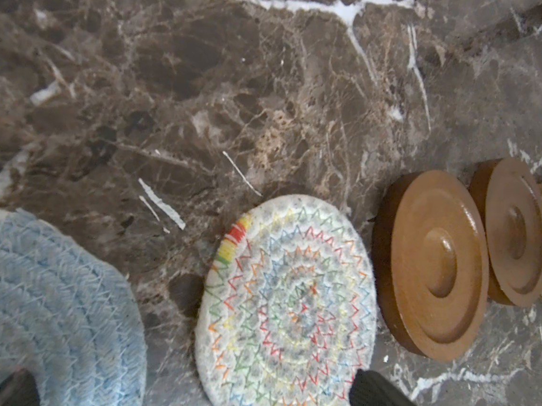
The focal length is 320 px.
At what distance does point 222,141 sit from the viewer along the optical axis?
0.469ft

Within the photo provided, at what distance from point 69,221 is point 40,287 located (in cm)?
2.3

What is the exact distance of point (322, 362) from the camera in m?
0.160

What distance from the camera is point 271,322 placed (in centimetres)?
14.3

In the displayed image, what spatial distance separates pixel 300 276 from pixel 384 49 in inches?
6.10

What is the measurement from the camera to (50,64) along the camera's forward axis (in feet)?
0.323

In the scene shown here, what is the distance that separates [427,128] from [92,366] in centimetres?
24.7

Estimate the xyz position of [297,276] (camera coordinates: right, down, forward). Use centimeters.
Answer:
(1.0, 3.2, 15.5)

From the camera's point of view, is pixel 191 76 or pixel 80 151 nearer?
pixel 80 151

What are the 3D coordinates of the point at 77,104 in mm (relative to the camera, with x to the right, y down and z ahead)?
(-70, -34, 103)

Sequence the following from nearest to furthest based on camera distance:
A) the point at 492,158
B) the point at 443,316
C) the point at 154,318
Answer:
the point at 154,318 < the point at 443,316 < the point at 492,158

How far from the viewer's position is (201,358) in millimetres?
119

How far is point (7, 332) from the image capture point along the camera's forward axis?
0.259 feet

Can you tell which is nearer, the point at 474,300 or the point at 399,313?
the point at 399,313

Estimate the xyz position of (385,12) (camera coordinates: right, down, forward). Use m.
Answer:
(0.071, -0.117, 0.234)

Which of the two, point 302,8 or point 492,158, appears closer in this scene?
point 302,8

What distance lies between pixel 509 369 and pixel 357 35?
0.266 meters

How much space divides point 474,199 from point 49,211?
0.283 metres

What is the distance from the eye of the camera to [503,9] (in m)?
0.355

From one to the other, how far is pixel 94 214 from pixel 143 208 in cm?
1.9

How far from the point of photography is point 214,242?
0.136 metres

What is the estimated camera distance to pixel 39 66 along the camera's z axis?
96mm

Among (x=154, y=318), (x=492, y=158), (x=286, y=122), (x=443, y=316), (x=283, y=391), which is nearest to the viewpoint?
(x=154, y=318)
